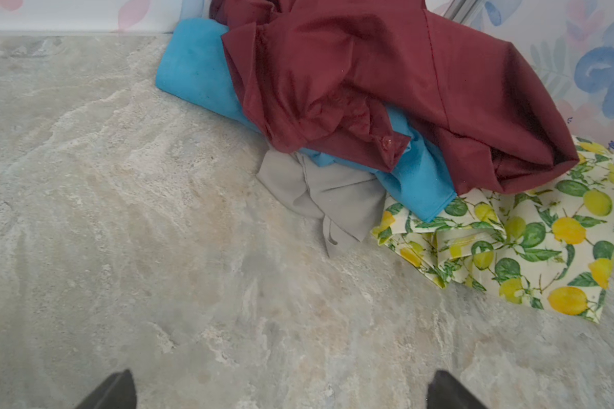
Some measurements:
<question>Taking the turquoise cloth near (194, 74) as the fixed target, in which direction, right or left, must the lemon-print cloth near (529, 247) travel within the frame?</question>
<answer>left</answer>
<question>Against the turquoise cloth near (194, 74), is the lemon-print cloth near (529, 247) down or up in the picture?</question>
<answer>down</answer>
